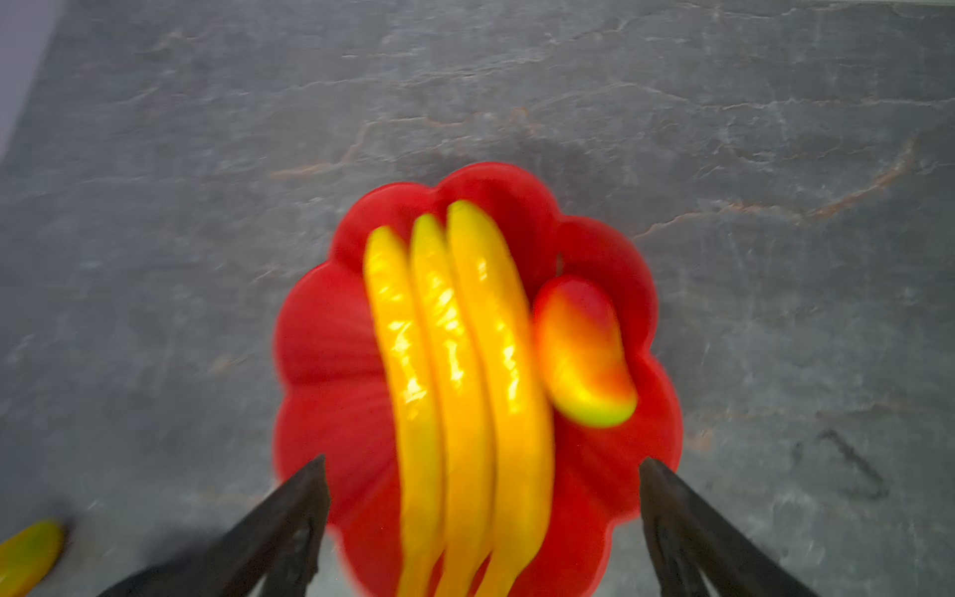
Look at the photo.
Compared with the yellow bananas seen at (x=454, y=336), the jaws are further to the right in the image.
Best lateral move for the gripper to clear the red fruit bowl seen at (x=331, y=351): right.
